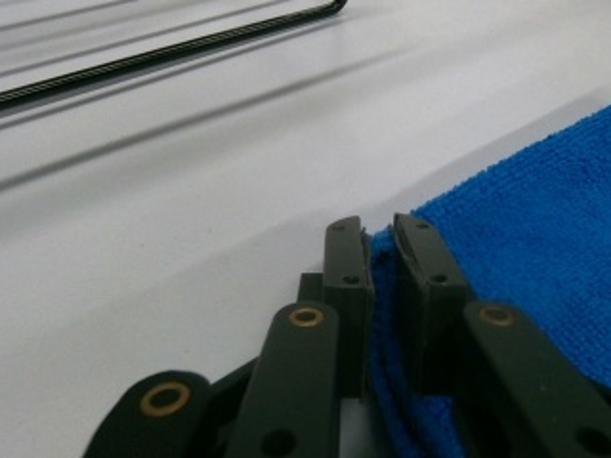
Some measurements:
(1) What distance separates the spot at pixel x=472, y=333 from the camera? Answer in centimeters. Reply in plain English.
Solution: The distance from the camera to the spot at pixel x=472, y=333 is 6.0 centimeters.
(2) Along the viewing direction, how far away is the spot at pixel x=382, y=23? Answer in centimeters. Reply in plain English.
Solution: Measured from the camera, the spot at pixel x=382, y=23 is 15.7 centimeters away.
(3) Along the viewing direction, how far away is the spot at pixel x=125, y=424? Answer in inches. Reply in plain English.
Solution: Seen from the camera, the spot at pixel x=125, y=424 lies at a depth of 2.1 inches.
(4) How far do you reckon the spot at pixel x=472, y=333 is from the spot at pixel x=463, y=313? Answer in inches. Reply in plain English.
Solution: Straight-line distance, the spot at pixel x=472, y=333 to the spot at pixel x=463, y=313: 0.2 inches.
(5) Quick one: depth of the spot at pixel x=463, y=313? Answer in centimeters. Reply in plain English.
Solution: The depth of the spot at pixel x=463, y=313 is 6.5 centimeters.
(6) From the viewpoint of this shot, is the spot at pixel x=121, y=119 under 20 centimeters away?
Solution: Yes
